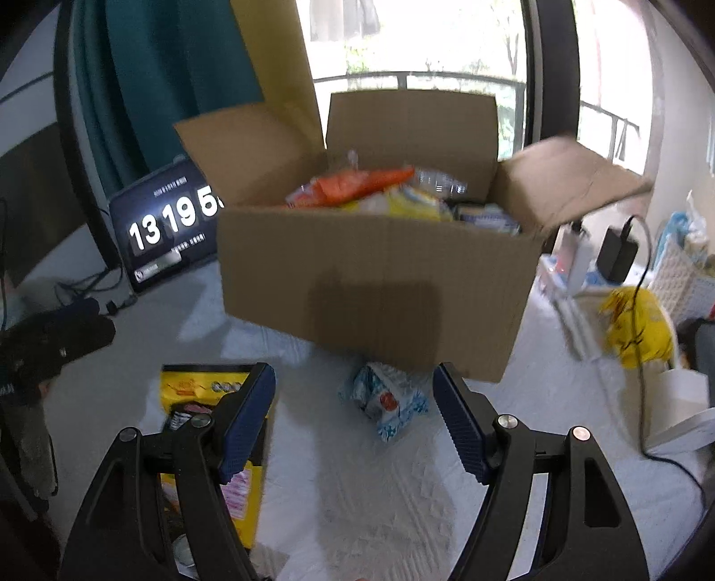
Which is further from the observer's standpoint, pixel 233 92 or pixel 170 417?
pixel 233 92

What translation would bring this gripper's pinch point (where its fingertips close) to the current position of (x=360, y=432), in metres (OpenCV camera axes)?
(0.005, 0.072, 0.066)

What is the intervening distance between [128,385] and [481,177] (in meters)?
0.529

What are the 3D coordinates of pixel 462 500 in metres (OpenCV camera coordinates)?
(0.077, 0.146, 0.142)

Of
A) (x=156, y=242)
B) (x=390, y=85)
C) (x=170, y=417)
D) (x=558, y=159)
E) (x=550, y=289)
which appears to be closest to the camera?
(x=170, y=417)

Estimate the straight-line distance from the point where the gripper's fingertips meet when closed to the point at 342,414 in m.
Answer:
0.101

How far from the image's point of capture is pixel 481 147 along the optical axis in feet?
1.054

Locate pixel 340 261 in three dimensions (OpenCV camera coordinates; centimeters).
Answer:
(-0.9, -2.2, 19.8)

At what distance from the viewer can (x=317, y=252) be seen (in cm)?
20.1

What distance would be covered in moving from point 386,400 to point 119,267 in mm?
589

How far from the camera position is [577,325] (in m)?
0.223

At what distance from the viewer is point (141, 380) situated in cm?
23.2

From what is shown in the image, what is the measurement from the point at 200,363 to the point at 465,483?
27.0 centimetres

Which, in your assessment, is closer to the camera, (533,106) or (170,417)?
(170,417)

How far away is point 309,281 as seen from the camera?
0.212 m

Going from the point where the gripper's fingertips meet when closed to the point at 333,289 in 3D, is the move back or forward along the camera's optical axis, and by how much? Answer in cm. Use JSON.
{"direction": "forward", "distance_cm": 7.9}

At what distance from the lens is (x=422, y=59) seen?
3.936 ft

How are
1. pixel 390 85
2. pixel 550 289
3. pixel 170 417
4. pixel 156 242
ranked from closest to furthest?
1. pixel 170 417
2. pixel 550 289
3. pixel 156 242
4. pixel 390 85

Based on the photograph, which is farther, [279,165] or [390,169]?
[390,169]

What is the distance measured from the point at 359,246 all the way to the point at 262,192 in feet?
0.522

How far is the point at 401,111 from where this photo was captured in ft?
1.124

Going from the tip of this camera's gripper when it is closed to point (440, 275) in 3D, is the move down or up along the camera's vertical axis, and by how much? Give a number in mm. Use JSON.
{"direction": "up", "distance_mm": 48}

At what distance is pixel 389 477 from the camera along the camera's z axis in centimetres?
16.4

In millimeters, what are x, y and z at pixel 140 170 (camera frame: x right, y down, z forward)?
(-456, -261, 417)

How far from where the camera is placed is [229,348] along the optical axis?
26.8cm

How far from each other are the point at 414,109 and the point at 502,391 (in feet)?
1.256

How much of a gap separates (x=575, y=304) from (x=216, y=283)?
1.518ft
